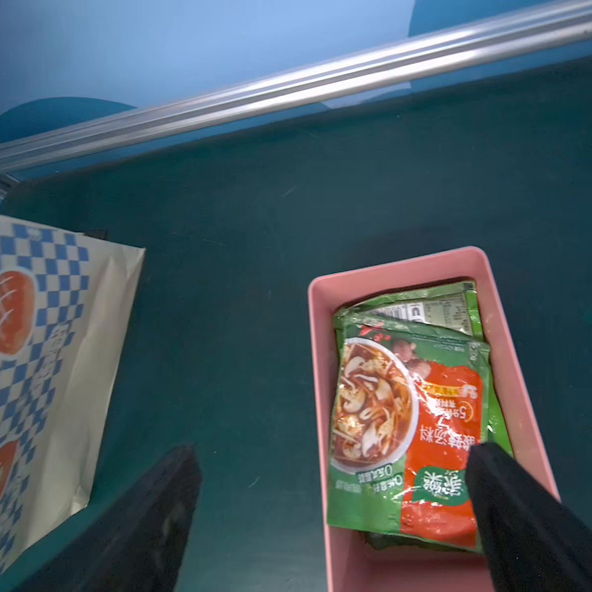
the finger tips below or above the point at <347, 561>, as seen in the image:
Above
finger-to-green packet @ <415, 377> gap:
207 millimeters
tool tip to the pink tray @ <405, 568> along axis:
87 millimeters
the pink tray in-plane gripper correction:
Right 62 millimeters and down 229 millimeters
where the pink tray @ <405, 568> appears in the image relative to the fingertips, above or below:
Below
